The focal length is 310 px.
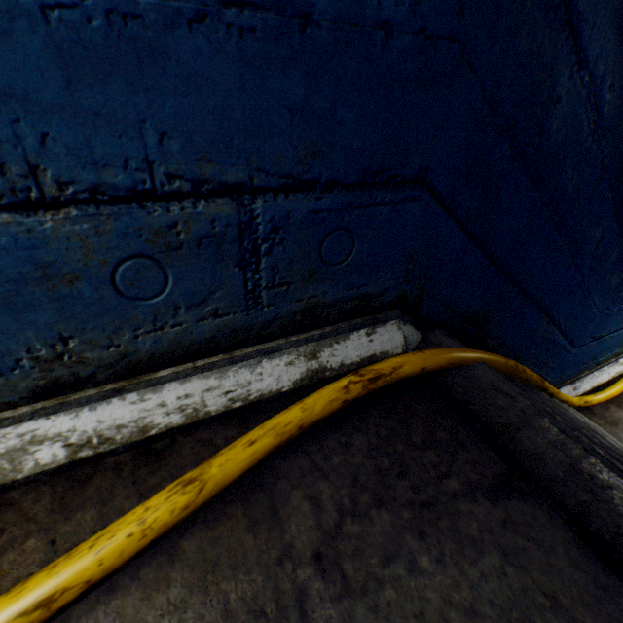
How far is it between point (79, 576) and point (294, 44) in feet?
3.48

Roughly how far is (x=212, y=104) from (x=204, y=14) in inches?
5.0

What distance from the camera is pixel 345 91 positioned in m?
0.68

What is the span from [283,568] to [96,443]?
556 mm

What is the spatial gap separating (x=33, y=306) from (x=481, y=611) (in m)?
1.09

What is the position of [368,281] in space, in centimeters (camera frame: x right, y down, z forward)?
(19, -10, 102)

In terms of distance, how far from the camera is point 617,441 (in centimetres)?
211

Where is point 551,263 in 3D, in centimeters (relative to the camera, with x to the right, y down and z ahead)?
(112, -23, 146)

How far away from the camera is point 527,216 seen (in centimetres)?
119

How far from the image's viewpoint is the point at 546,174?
1.11 m

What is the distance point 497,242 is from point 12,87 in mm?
1381

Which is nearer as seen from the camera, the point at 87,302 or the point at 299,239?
the point at 87,302

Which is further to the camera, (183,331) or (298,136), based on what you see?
(183,331)

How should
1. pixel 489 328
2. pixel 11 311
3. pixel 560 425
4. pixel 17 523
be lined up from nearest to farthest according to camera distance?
pixel 11 311 → pixel 17 523 → pixel 560 425 → pixel 489 328

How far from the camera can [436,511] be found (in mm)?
749

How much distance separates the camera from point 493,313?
1479 millimetres

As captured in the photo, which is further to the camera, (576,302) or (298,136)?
(576,302)

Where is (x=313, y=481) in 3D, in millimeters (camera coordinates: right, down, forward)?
(6, 435, 797)

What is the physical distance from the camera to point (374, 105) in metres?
0.72

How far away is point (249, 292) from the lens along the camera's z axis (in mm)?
851

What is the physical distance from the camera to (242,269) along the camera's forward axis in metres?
0.80

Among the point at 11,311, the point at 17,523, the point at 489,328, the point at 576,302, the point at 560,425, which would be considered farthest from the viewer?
the point at 576,302

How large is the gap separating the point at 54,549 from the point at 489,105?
1.50 metres
